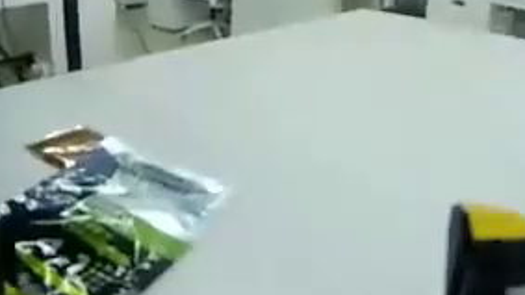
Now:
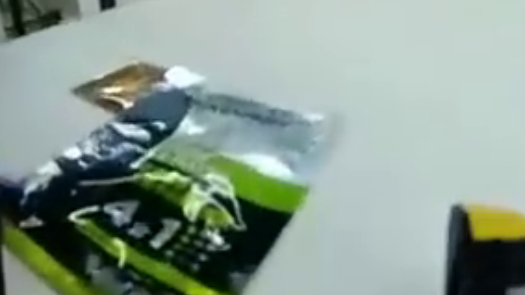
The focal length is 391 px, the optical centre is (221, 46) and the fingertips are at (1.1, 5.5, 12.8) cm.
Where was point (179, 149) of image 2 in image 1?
[100, 203]
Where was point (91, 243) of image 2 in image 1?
[24, 266]
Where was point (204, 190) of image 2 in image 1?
[114, 236]
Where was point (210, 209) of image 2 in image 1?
[115, 250]
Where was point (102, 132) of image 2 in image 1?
[46, 184]
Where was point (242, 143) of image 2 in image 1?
[150, 204]
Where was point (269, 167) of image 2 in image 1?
[166, 224]
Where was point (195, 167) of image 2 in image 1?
[110, 219]
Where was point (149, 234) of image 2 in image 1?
[67, 264]
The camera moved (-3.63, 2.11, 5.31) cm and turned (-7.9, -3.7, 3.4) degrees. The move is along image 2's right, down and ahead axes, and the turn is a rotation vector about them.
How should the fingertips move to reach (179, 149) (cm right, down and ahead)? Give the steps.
Match in image 1: (100, 203)
Lens distortion: too large to triangulate
Depth ≈ 19.9 cm
Right of the camera ≈ -2.2 cm
Down from the camera ≈ 5.4 cm
From the fingertips = (right, down, depth) - fingertips = (-2.2, 5.4, 19.9) - (1.1, 5.5, 12.8) = (-3.3, -0.1, 7.1) cm
Between the fingers? no
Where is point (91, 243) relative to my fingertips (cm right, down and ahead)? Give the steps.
Match in image 1: (24, 266)
Lens distortion: too large to triangulate
Depth ≈ 13.8 cm
Right of the camera ≈ -5.3 cm
Down from the camera ≈ 8.1 cm
From the fingertips = (right, down, depth) - fingertips = (-5.3, 8.1, 13.8) - (1.1, 5.5, 12.8) = (-6.4, 2.6, 1.0) cm
Between the fingers? no
